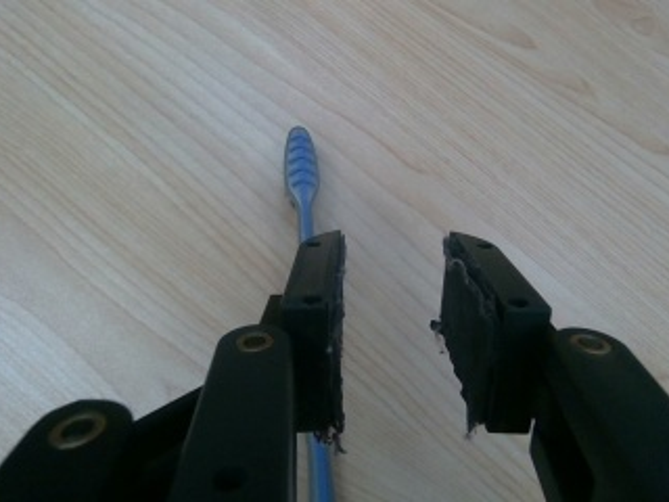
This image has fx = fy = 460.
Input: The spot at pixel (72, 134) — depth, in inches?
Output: 7.1 inches.
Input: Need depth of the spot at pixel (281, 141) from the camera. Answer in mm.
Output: 189 millimetres.
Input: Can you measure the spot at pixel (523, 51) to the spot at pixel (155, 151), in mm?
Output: 177 millimetres.
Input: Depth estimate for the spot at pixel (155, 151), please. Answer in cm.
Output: 18.2 centimetres.
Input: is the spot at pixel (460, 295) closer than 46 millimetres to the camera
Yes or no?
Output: No.
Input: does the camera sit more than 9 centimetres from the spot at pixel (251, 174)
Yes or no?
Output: Yes.
